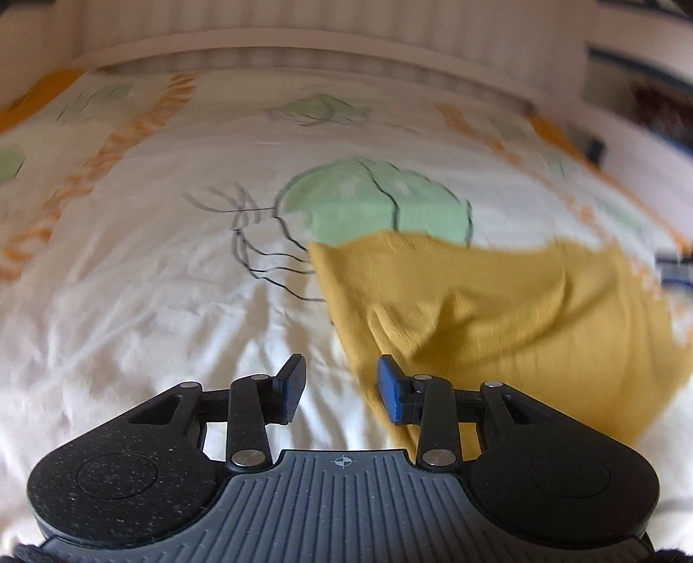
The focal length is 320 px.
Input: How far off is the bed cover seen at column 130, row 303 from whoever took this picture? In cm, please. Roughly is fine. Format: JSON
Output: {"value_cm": 19}
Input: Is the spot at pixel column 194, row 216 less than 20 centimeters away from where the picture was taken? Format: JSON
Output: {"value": false}
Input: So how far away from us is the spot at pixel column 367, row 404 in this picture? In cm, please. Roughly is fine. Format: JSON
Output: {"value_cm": 17}
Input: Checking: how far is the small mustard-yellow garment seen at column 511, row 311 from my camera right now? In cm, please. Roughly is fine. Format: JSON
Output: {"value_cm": 23}
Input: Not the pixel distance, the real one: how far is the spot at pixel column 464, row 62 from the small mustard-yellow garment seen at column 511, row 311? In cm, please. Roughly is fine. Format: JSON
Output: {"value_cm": 108}
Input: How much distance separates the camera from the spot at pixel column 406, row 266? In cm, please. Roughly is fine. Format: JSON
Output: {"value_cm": 27}
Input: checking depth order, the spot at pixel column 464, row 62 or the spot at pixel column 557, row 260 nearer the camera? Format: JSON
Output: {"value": "spot at pixel column 557, row 260"}
